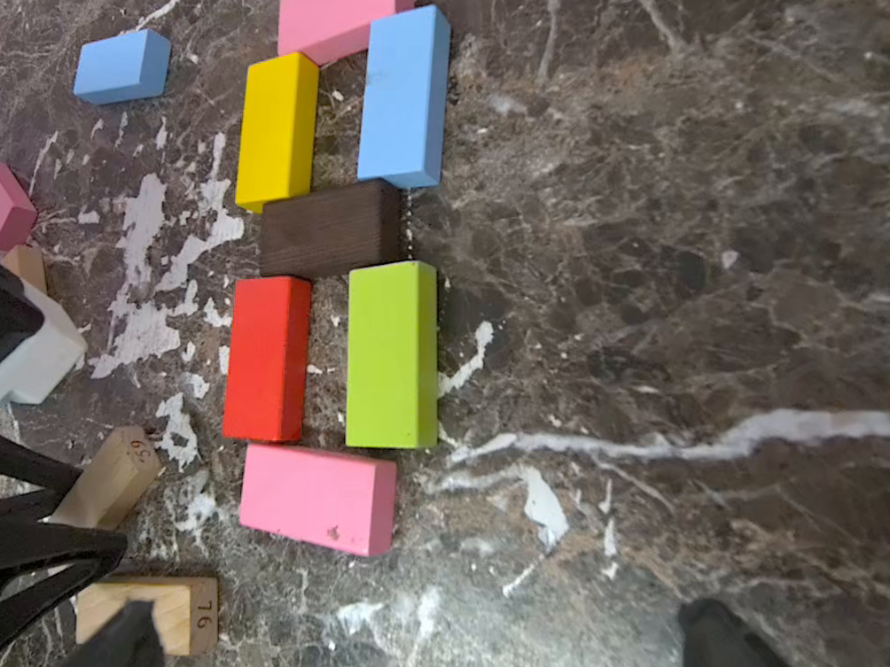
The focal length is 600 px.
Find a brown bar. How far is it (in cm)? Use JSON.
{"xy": [331, 234], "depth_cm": 23.0}
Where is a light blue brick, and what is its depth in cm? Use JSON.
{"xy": [409, 38], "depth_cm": 22.5}
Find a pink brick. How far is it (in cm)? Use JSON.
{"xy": [314, 496], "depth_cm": 21.5}
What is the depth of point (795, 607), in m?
0.15
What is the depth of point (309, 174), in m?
0.26
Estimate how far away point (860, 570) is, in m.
0.15
